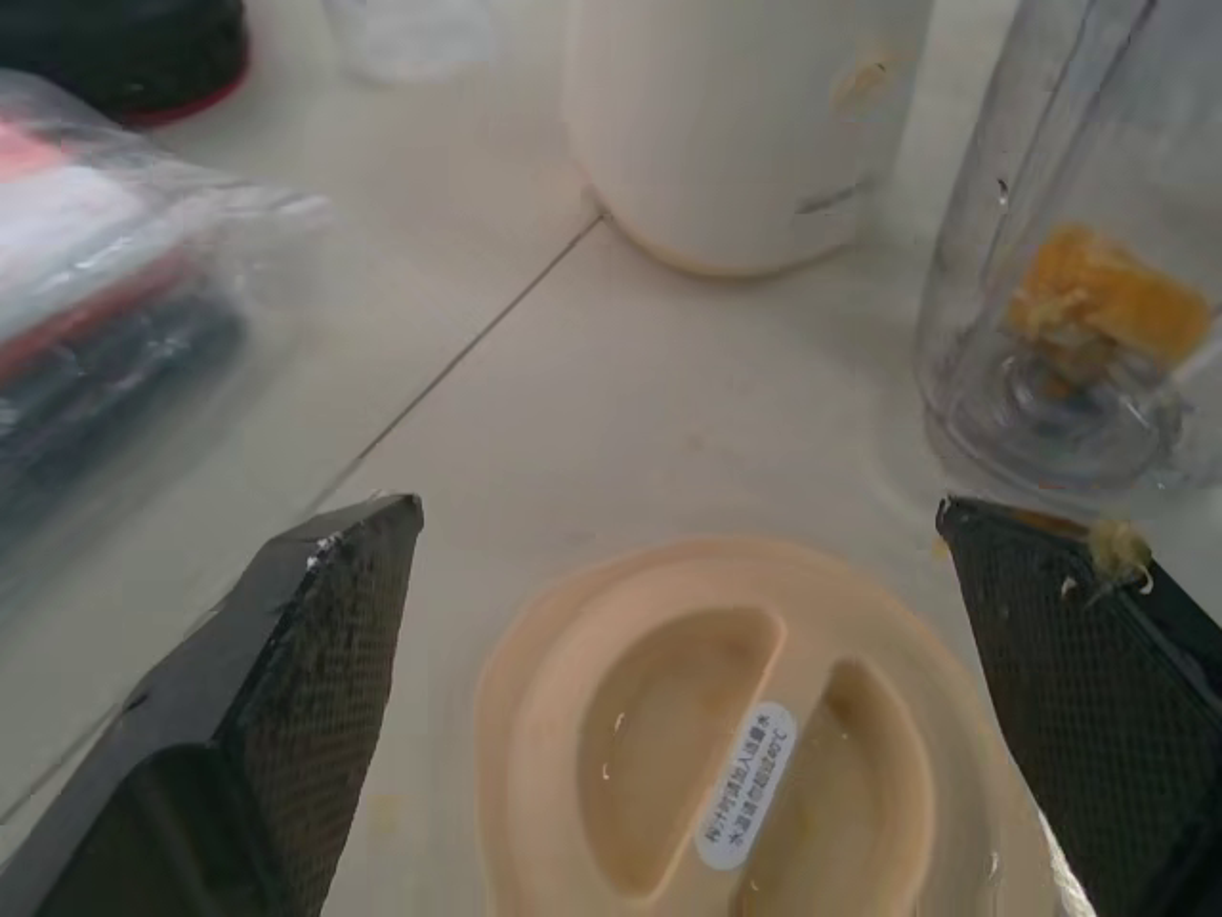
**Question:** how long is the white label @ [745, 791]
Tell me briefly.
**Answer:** The estimated length of the white label @ [745, 791] is 38 mm.

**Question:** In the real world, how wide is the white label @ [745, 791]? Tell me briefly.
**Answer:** Measured across, the white label @ [745, 791] comes to 12 mm.

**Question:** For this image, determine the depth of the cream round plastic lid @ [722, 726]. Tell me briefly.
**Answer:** In this image, the depth of the cream round plastic lid @ [722, 726] is roughly 185 mm.

